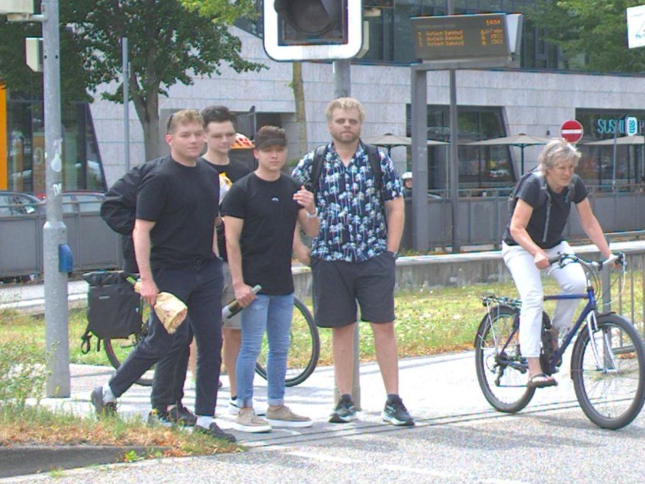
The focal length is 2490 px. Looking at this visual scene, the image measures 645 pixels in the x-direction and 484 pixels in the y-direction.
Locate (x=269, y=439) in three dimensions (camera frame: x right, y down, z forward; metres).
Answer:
(-0.29, 1.07, 13.64)

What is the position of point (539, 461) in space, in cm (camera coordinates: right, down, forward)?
(114, 114, 1299)

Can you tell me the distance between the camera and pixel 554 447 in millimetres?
13545

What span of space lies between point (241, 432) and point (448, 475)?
151cm

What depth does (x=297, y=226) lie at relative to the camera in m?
14.1

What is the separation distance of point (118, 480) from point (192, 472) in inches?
26.1

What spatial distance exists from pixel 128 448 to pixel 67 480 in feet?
2.73

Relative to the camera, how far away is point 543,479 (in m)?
12.2

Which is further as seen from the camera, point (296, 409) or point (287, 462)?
point (296, 409)

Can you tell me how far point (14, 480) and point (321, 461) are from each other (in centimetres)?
175

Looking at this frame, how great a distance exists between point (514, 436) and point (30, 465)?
3274 millimetres

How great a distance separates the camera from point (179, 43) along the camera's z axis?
4872cm

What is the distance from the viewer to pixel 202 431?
13226 mm

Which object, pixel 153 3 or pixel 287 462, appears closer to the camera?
pixel 287 462

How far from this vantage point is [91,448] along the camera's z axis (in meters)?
12.3

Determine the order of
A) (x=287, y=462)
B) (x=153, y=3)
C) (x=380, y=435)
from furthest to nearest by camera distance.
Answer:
1. (x=153, y=3)
2. (x=380, y=435)
3. (x=287, y=462)

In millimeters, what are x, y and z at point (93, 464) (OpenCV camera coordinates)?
(-1121, 1089, 12314)

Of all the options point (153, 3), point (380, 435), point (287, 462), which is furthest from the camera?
point (153, 3)

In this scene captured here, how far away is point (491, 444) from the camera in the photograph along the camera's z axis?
13722 millimetres

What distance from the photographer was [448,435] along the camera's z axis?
14.1 meters

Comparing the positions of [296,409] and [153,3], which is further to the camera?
[153,3]

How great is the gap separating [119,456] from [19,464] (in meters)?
0.70

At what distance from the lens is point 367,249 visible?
14.6 metres
